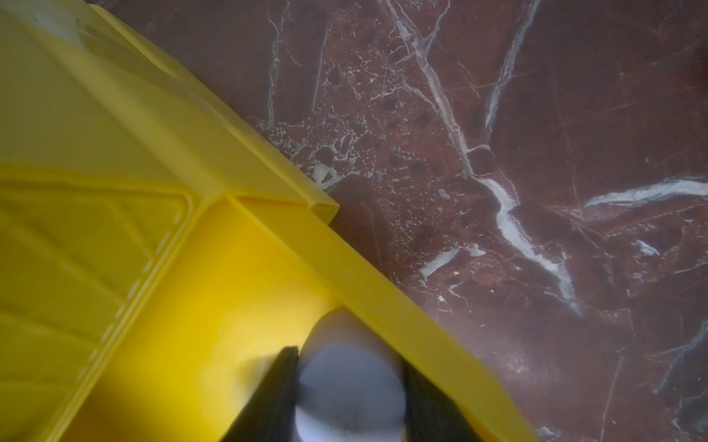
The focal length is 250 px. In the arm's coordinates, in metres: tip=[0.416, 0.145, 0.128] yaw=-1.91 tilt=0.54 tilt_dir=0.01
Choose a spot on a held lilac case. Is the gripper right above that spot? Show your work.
Held lilac case: pixel (351, 395)
Going straight down, the gripper lands at: (349, 359)
Error right in the picture ≈ 0.004 m
Error up in the picture ≈ -0.001 m
Picture right, in the arm's axes = (cos(yaw), sin(yaw)) = (cos(-1.91), sin(-1.91)) = (-0.333, -0.943)
Picture up, in the arm's axes = (-sin(yaw), cos(yaw)) = (0.943, -0.333)
Move = error right * picture right + error up * picture up = 0.004 * (-0.333, -0.943) + (-0.001) * (0.943, -0.333) = (-0.002, -0.003) m
New position = tip + move = (0.416, 0.145) + (-0.002, -0.003) = (0.414, 0.142) m
Length of the move = sqrt((-0.002)^2 + (-0.003)^2) = 0.004 m
Lined up (within 0.02 m)? 0.004 < 0.02, so yes
